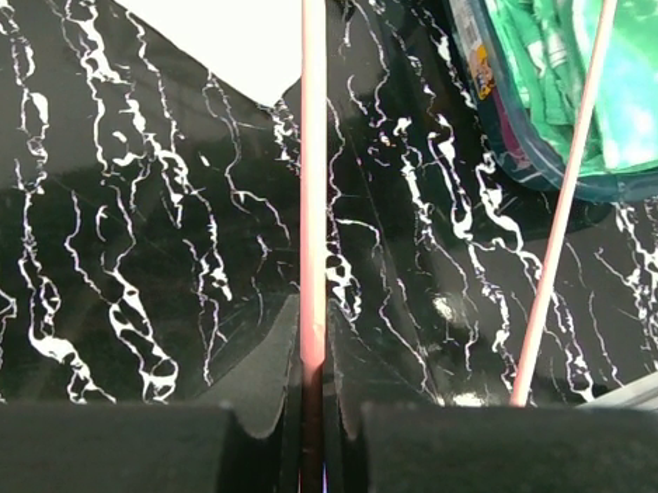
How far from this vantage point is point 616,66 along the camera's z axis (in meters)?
0.403

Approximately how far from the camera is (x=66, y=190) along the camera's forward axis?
41.5cm

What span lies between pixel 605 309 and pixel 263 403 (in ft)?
1.657

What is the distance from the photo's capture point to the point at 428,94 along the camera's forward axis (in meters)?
0.522

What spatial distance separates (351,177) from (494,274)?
15.5 cm

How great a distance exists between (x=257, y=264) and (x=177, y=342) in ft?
0.280

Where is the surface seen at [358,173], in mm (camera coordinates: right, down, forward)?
(26, -64, 482)

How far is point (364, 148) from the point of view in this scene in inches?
19.27

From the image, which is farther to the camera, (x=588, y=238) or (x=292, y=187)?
(x=588, y=238)

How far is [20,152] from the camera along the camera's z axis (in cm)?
41.3

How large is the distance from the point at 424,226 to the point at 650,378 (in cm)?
25.6

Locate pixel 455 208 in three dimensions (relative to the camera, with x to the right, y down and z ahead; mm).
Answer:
(115, -35, 498)

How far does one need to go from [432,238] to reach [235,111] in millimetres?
204

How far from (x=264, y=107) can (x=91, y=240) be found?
18.1 centimetres

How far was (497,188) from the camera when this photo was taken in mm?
515

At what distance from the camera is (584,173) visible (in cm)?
42.0

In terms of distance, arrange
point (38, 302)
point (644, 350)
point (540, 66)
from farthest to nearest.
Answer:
point (644, 350)
point (540, 66)
point (38, 302)

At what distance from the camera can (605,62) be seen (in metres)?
0.401

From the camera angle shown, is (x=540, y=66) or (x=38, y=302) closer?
(x=38, y=302)

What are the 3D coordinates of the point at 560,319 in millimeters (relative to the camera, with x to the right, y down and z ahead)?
(210, 66, 497)

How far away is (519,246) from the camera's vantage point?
1.658ft

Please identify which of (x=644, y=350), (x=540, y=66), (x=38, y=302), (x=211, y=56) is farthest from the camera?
(x=644, y=350)

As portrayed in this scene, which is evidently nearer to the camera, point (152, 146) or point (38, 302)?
point (38, 302)
